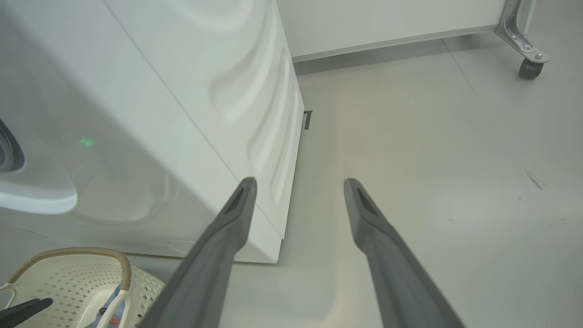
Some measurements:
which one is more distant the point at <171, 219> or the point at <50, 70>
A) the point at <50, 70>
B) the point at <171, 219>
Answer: B
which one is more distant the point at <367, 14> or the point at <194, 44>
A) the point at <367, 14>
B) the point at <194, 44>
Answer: A
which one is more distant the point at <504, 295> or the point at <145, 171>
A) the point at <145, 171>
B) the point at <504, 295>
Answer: B
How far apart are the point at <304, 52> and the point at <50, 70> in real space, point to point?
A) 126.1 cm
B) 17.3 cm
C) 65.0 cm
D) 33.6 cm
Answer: C
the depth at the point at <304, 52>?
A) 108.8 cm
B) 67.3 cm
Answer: B
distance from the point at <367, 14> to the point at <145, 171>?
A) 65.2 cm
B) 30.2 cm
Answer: A
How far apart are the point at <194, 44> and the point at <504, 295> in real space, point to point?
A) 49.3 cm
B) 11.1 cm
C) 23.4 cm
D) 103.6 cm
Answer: A
